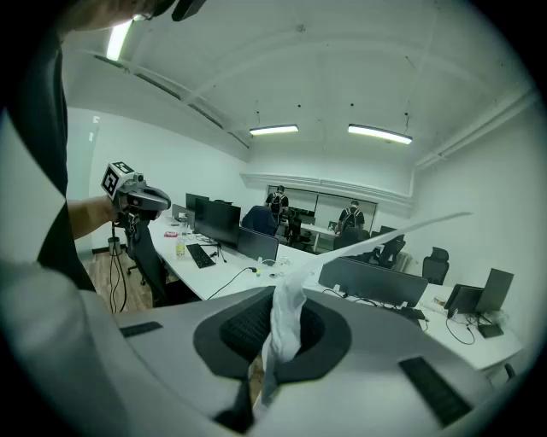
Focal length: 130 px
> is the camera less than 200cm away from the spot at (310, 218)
nope
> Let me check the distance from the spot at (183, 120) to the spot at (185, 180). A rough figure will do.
Roughly 146cm.
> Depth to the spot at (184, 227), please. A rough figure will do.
About 118cm.
